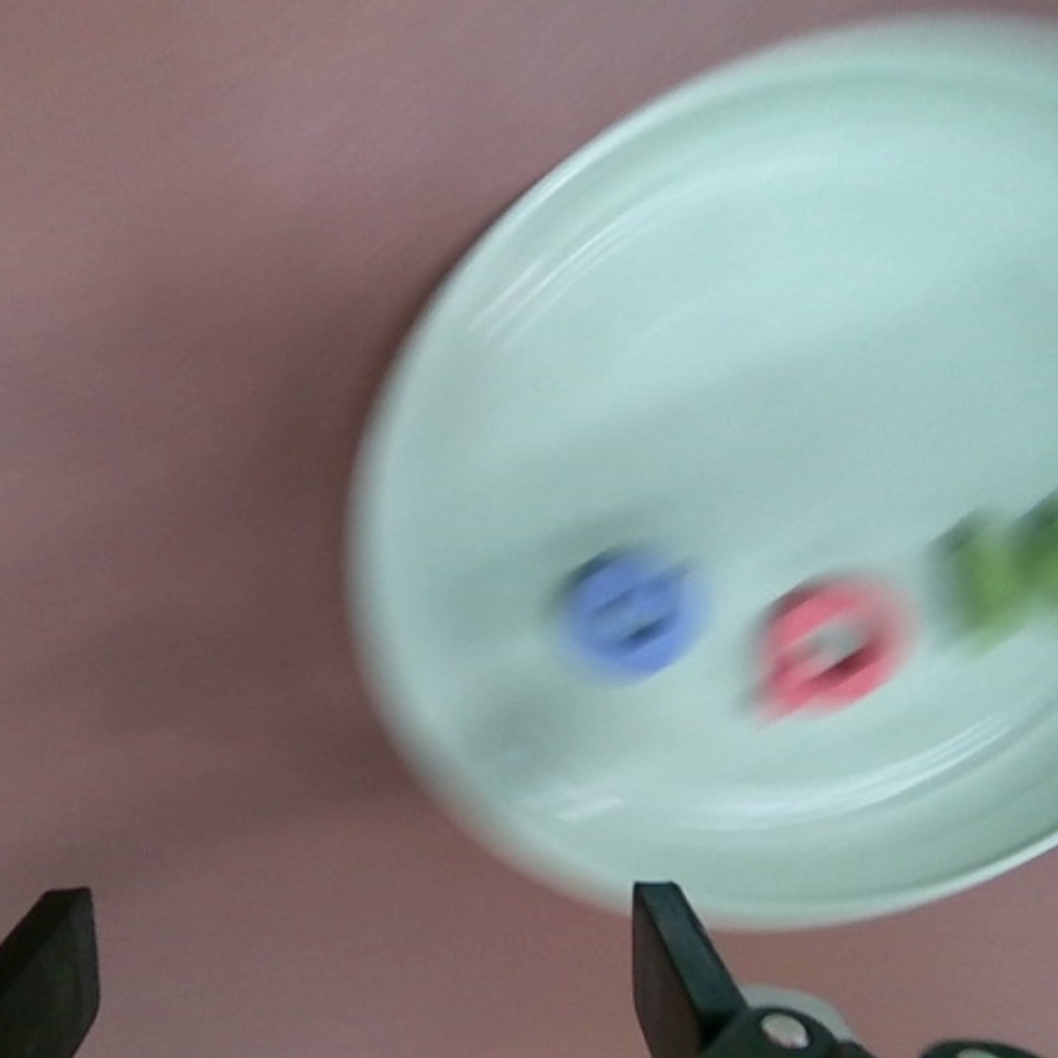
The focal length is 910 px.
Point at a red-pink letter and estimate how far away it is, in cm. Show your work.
Position in the image: (828, 647)
Edge pixels: (757, 652), (904, 634)
Apparent size = √((904 − 757)² + (652 − 634)²) = 148 px
True size ≈ 3.5 cm
Depth = focal length × true size ÷ apparent size = 910 × 3.5 ÷ 148 = 21.5 cm
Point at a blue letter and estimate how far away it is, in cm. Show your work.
Position in the image: (631, 612)
Edge pixels: (567, 644), (695, 580)
Apparent size = √((695 − 567)² + (644 − 580)²) = 143 px
True size ≈ 3.4 cm
Depth = focal length × true size ÷ apparent size = 910 × 3.4 ÷ 143 = 21.6 cm
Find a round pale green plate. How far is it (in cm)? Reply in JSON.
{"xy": [466, 774], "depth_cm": 21.6}
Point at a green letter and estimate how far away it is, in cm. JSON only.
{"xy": [1026, 565], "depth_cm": 21.3}
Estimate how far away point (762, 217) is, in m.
0.188
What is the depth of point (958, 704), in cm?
22.7
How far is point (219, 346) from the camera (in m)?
0.207
